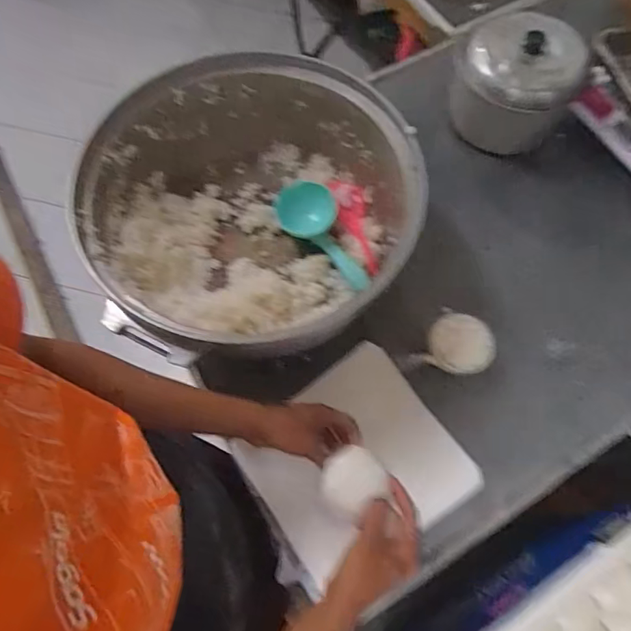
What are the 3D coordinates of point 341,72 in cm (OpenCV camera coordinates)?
(3.9, -36.9, 76.7)

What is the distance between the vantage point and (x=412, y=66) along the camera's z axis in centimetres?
98.6

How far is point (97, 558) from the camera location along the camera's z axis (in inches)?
13.87

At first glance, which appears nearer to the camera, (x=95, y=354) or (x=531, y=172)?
(x=95, y=354)

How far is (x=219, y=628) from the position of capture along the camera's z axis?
1.738 feet

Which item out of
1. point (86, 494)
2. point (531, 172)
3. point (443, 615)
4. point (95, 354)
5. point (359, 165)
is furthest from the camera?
point (531, 172)

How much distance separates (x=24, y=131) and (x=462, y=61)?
1.877 m

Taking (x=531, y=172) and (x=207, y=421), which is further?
(x=531, y=172)

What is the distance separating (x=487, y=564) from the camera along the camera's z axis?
29.25 inches

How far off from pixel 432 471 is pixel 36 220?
159.1 centimetres

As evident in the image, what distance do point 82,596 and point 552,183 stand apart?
956mm

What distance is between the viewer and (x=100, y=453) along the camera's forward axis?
0.421 metres

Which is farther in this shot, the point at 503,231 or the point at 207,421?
the point at 503,231

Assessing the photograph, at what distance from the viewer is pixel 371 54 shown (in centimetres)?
179.7

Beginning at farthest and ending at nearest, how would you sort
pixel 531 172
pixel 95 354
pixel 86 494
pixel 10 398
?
pixel 531 172 → pixel 95 354 → pixel 86 494 → pixel 10 398

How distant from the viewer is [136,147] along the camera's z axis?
30.44 inches

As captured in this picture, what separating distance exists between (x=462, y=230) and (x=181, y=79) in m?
0.534

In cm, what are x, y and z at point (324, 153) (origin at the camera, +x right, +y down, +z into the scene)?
(1.5, -28.2, 88.1)

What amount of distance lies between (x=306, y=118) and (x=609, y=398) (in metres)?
0.659

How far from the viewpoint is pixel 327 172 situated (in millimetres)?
891

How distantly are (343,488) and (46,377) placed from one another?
33.0 cm

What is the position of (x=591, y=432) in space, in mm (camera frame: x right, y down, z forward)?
(421, 178, 770)

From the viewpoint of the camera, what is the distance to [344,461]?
571 mm
